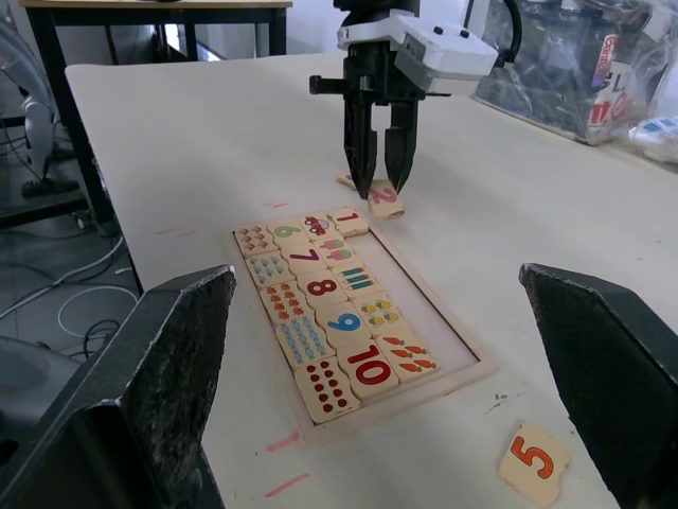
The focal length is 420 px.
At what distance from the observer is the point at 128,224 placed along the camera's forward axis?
35.2 centimetres

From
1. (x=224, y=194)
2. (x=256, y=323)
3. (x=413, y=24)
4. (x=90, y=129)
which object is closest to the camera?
(x=413, y=24)

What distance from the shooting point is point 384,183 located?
1.198 feet

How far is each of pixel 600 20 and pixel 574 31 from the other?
33 mm

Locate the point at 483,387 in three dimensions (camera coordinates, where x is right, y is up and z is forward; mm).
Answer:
(88, -82, 245)

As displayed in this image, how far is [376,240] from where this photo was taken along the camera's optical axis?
35.4 cm

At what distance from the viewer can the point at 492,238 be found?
37.1 centimetres

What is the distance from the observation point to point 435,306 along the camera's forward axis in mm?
295

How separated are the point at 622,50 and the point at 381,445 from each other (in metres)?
0.590

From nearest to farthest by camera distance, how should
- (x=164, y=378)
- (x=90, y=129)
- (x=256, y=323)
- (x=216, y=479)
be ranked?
(x=164, y=378) < (x=216, y=479) < (x=256, y=323) < (x=90, y=129)

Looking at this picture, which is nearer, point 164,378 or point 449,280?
point 164,378

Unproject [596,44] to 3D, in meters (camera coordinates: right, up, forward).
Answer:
(0.348, 0.274, 0.539)

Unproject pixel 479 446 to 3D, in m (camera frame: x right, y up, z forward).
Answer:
(0.076, -0.104, 0.215)

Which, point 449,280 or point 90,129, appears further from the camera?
point 90,129

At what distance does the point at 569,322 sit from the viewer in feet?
0.267

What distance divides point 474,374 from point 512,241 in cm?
16.3

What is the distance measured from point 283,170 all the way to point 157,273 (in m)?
0.189

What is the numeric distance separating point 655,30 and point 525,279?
0.616 m

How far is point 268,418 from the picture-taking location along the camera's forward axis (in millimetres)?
221

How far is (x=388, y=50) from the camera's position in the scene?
0.899 feet

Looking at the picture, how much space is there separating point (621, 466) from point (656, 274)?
0.359m

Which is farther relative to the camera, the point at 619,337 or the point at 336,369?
the point at 336,369

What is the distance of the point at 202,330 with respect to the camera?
80mm
